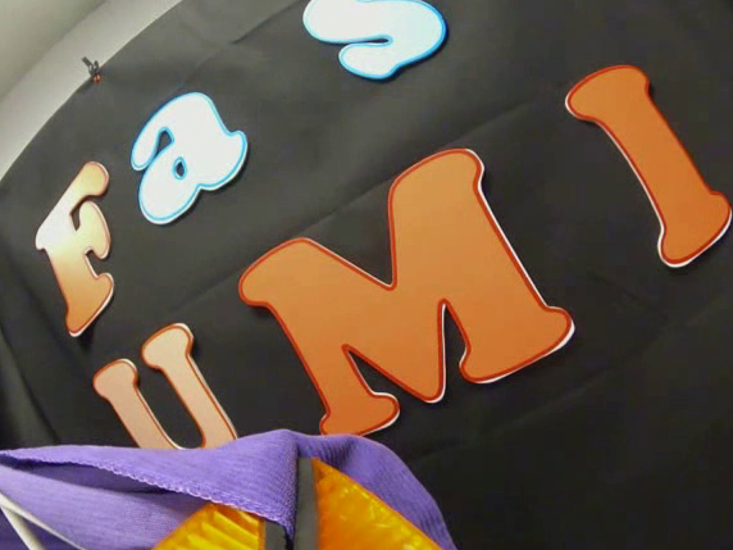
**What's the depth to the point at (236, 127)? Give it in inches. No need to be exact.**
25 in

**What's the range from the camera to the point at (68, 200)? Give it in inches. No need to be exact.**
28 in

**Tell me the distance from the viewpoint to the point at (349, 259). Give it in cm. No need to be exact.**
56 cm

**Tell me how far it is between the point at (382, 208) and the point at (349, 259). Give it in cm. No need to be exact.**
9 cm

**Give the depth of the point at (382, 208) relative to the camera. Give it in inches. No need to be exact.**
22 in

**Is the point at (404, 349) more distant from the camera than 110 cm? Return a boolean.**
False

